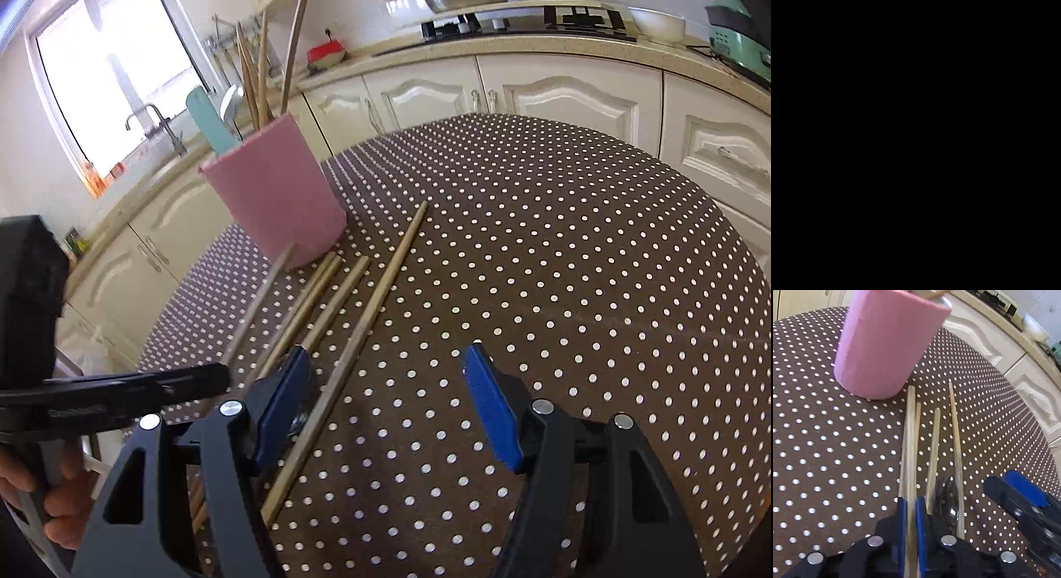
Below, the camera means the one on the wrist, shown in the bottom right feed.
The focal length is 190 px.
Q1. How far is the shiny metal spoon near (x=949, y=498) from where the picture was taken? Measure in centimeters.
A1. about 16.7 cm

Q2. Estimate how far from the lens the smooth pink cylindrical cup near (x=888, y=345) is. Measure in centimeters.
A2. about 13.6 cm

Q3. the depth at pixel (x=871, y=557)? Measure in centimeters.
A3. about 6.3 cm

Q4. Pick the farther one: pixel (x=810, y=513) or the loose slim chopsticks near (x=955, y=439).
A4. the loose slim chopsticks near (x=955, y=439)

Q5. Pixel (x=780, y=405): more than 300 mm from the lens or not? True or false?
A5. false

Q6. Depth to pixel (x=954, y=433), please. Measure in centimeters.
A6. about 22.0 cm

